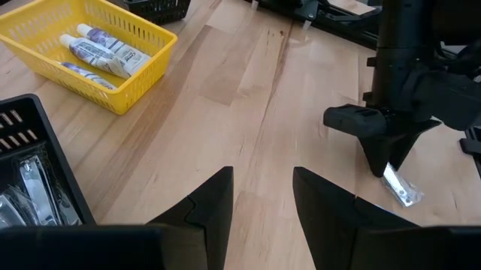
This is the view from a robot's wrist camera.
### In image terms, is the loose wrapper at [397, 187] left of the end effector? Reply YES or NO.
NO

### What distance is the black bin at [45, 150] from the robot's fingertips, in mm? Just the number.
236

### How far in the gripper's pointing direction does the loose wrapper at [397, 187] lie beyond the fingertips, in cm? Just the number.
16.8

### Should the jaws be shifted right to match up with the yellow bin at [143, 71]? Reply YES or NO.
NO

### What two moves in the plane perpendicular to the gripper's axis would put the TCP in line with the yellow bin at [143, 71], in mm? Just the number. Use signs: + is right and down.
-113, -34

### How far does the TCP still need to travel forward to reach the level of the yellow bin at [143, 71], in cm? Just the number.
16.0

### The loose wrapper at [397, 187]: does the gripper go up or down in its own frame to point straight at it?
down

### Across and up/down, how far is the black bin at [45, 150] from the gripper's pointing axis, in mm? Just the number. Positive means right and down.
-202, 36

